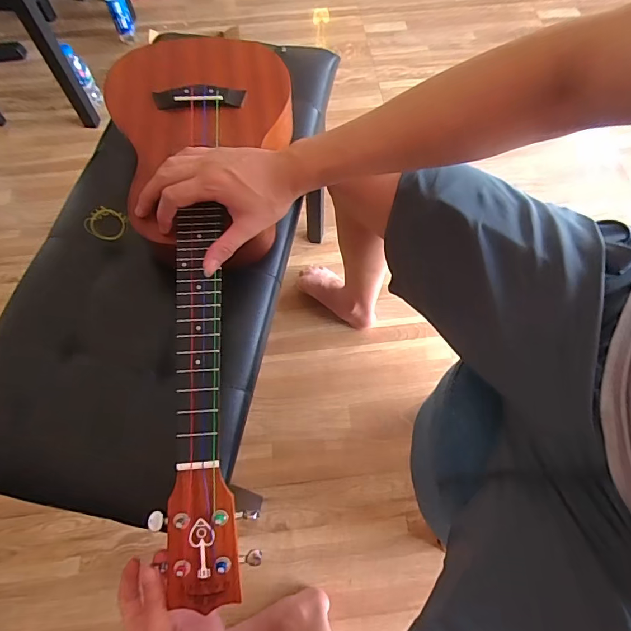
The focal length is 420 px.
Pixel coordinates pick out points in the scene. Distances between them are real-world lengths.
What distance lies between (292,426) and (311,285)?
1.037 feet

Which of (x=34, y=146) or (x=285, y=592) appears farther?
(x=34, y=146)

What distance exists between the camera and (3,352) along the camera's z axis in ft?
1.50

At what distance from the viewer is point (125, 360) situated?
445 millimetres

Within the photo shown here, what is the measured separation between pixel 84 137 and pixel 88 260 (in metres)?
1.07

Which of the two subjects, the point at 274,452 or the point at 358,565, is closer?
the point at 358,565

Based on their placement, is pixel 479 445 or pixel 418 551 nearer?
pixel 479 445

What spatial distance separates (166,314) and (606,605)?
45.0 centimetres

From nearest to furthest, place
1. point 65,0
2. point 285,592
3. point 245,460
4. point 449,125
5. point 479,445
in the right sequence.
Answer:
1. point 449,125
2. point 479,445
3. point 285,592
4. point 245,460
5. point 65,0

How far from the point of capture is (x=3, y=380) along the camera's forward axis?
43.8 centimetres

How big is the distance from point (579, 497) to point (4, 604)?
993 mm

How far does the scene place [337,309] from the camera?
95.5cm

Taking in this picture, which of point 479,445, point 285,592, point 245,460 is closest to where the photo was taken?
point 479,445

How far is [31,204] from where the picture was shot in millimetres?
1243

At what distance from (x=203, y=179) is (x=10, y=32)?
1.87m

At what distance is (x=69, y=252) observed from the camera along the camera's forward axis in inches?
20.40

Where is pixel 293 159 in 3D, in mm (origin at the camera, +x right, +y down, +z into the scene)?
(-21, -149, 405)

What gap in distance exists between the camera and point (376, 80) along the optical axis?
1391 millimetres

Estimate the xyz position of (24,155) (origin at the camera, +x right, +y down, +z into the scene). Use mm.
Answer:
(-939, -517, 1362)

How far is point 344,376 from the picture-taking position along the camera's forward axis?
0.93m

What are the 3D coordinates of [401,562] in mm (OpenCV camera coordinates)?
(157, 451, 771)

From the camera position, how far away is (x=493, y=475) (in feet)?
1.39

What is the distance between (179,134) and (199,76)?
7.3 centimetres
